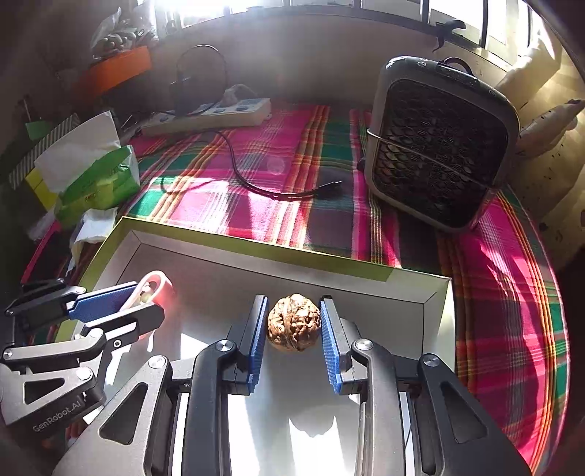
i need the depth for the walnut at [294, 322]

101 mm.

From where this photo was taken, how far away is the spot at [300, 113]?

336 mm.

Do you think the spot at [245, 128] or the spot at [343, 248] is closer to the camera?

The spot at [343, 248].

